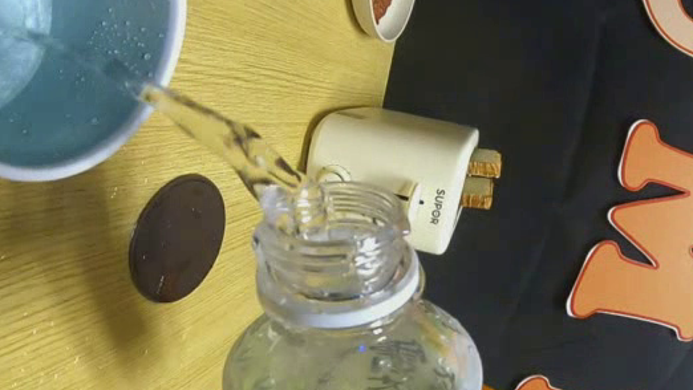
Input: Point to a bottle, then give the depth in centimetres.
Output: column 351, row 362, 9cm
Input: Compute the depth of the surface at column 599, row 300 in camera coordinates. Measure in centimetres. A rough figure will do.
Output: Maybe 61cm.
